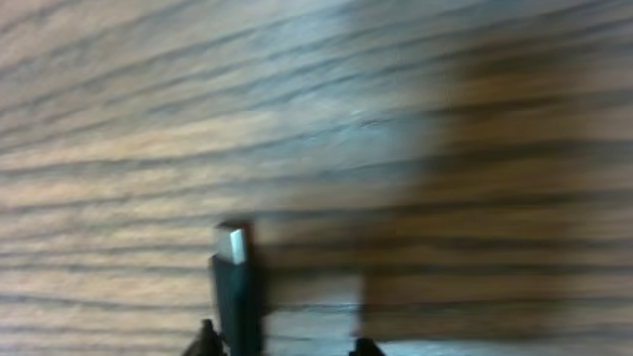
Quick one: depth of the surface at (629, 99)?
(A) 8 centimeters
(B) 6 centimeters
A
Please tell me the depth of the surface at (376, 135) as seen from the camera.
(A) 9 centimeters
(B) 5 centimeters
A
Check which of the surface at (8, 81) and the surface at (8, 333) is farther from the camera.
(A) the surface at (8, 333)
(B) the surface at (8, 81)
A
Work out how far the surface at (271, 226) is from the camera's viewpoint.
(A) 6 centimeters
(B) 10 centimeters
B
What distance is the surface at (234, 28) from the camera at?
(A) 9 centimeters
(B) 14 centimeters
A
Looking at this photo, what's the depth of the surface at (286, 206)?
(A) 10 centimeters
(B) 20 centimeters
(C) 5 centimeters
A
